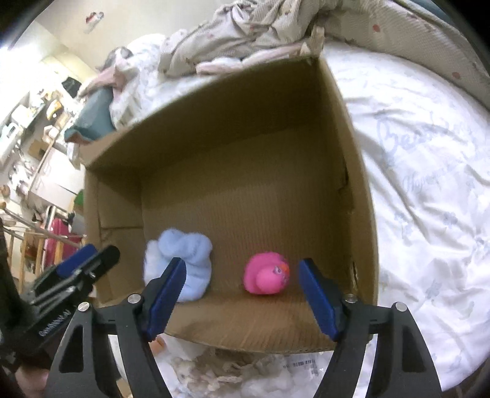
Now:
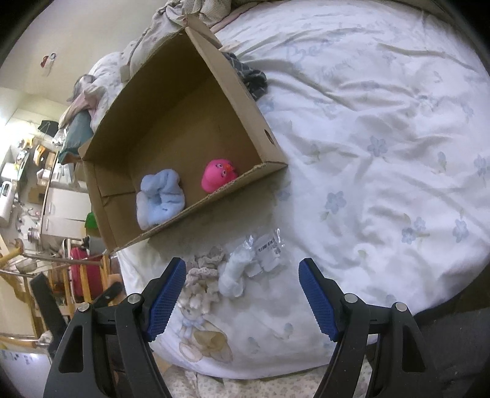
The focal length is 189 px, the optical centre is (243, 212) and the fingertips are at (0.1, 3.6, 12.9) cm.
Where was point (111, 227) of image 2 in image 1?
[108, 275]
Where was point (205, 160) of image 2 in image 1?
[254, 241]
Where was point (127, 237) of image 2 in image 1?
[126, 286]
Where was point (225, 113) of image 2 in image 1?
[300, 189]
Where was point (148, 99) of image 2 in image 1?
[203, 125]
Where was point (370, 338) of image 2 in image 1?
out of view
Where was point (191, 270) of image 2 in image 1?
[220, 378]
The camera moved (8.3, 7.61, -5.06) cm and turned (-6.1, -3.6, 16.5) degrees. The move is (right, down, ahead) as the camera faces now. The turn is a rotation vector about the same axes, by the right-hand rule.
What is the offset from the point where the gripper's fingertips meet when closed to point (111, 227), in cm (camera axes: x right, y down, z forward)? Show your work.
In image 1: (108, 275)
Lens distortion: too large to triangulate
Depth by eye ≈ 26.3 cm
Right of the camera ≈ -22.4 cm
Down from the camera ≈ 2.6 cm
Offset = (right, down, depth) - fingertips = (-22.4, 2.6, 26.3) - (0.1, 3.6, 12.9) = (-22.5, -1.0, 13.4) cm
Is that point where the fingertips would close? no
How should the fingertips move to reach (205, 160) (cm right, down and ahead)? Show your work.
In image 1: (254, 241)
Lens distortion: small
With the camera's turn undone = (254, 241) rotated by (6.1, 3.6, -16.5) degrees = (271, 215)
Shift in x = 271 - 205 = 66 px
Pixels from centre = 271 - 243 = 28 px
Depth = (focal length * move right - pixels from centre * move ahead) / shift = (189 * 8.3 - 28 * (-5.06)) / 66 = (1568.7 - (-141.68)) / 66 = 1710.38 / 66 = 25.9 cm
Right of the camera ≈ -5.5 cm
Down from the camera ≈ -7.3 cm
Offset = (right, down, depth) - fingertips = (-5.5, -7.3, 25.9) - (0.1, 3.6, 12.9) = (-5.6, -10.9, 13.0) cm
Is that point where the fingertips would close? no
